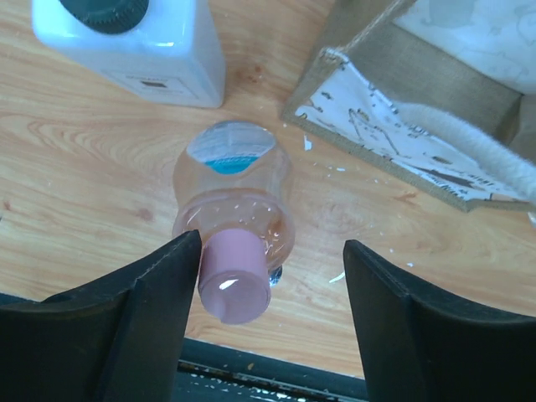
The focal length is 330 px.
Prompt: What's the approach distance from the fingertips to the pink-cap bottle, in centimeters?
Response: Approximately 5.4 centimetres

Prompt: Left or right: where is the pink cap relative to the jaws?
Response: Left

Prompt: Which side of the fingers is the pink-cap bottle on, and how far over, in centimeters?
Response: Left: 2.4 centimetres

